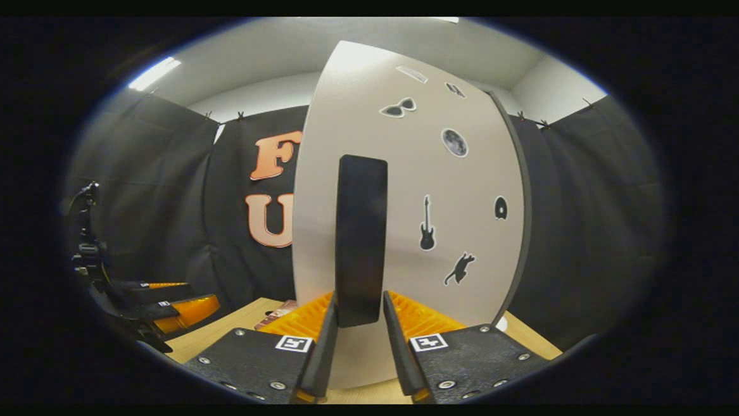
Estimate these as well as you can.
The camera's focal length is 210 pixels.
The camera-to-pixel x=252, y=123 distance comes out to 92.4 cm.
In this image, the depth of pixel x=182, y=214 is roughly 75.5 cm.
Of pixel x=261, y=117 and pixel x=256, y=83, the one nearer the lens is pixel x=261, y=117.
